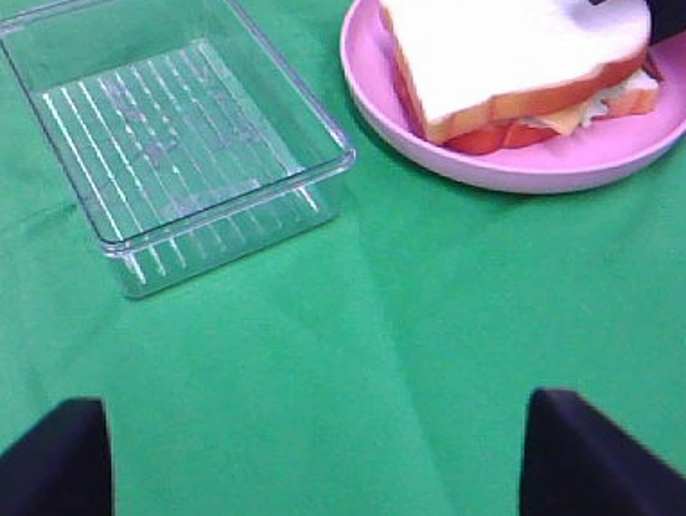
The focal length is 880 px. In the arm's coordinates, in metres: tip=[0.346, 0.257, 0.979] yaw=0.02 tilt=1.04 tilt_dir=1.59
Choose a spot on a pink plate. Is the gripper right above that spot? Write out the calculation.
Pink plate: at (609, 150)
Where the gripper would land: below the picture
Offset right in the picture ≈ 0.174 m
Offset up in the picture ≈ 0.296 m
Picture right, in the arm's axes = (cos(yaw), sin(yaw)) = (cos(0.02), sin(0.02)) = (1.000, 0.020)
Picture up, in the arm's axes = (-sin(yaw), cos(yaw)) = (-0.020, 1.000)
Move = offset right × picture right + offset up × picture up = 0.174 × (1.000, 0.020) + 0.296 × (-0.020, 1.000) = (0.168, 0.299) m
Goal = tip + move = (0.346, 0.257) + (0.168, 0.299) = (0.514, 0.556) m
Distance to move = √(0.168² + 0.299²) = 0.343 m
Lined up (within 0.02 m)? 0.343 ≥ 0.02, so no
